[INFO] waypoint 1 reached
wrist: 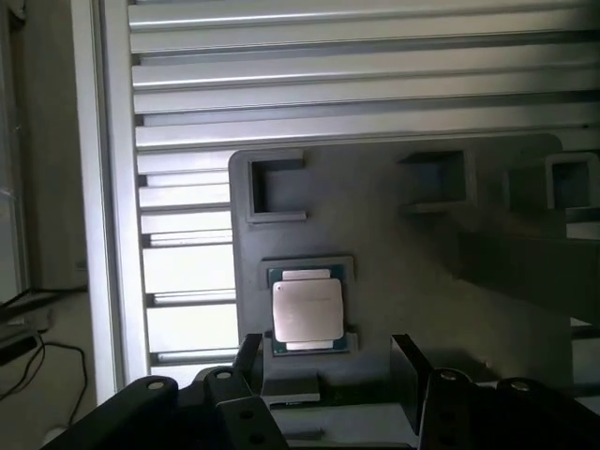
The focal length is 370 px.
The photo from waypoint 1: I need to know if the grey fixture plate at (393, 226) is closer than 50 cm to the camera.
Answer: Yes
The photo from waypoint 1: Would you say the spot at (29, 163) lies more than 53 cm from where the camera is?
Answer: Yes
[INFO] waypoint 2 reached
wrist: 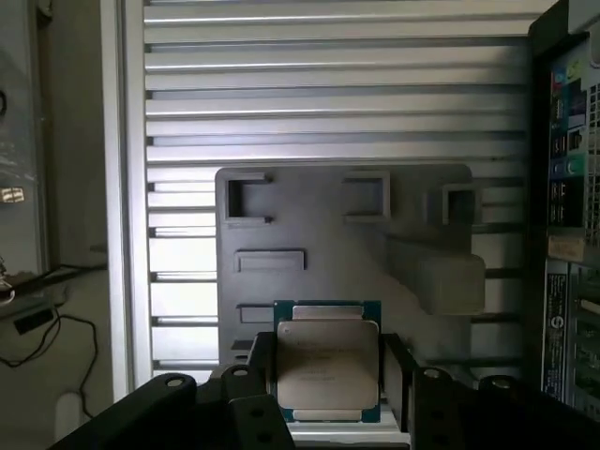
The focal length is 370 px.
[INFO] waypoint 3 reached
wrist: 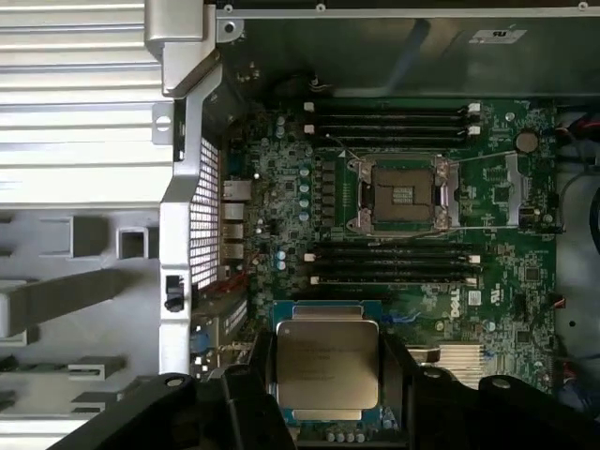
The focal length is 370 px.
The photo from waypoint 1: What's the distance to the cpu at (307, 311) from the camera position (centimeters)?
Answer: 21.8 cm
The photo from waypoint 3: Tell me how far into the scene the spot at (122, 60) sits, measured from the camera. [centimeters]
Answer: 36.8 cm
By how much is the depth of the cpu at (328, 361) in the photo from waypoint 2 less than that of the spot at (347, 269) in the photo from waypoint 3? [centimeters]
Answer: 20.7 cm
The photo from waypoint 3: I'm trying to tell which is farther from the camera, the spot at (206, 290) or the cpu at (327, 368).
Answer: The spot at (206, 290)
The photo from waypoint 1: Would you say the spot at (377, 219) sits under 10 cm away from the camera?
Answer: No
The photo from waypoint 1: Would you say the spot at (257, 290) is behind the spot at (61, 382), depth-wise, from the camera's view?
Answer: No
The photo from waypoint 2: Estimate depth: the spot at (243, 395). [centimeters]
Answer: 9.2 cm
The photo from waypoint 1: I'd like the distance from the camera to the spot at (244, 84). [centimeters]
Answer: 23.8 cm
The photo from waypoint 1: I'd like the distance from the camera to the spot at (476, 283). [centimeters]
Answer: 21.1 cm
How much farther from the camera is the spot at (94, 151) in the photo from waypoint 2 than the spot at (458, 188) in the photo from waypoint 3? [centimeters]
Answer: 78.8 cm
